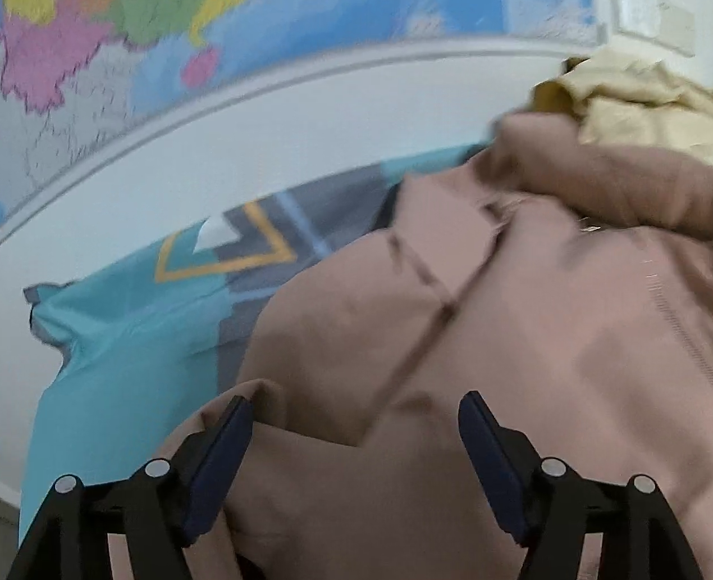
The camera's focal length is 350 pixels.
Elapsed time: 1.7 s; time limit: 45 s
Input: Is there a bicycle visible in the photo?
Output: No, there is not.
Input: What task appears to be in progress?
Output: Handling or sorting clothes.
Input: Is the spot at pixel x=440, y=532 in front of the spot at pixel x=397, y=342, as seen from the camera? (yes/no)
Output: Yes.
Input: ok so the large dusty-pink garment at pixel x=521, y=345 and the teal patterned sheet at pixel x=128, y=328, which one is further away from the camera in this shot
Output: The teal patterned sheet.
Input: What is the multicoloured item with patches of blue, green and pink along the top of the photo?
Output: It appears to be a map.
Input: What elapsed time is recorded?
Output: The recorded elapsed time is 1.7 s.
